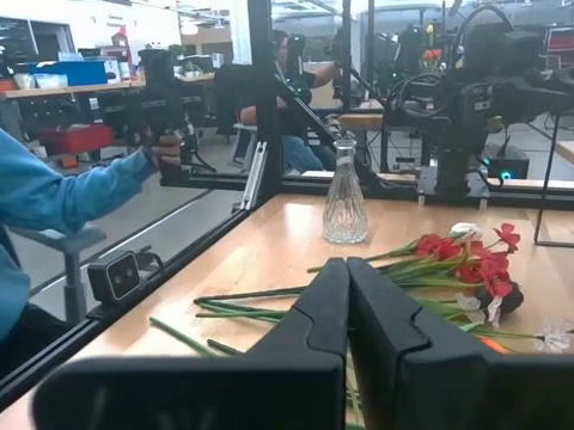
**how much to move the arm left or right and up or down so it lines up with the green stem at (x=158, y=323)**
Left 17 cm and down 20 cm

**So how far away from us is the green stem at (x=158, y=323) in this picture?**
40 cm

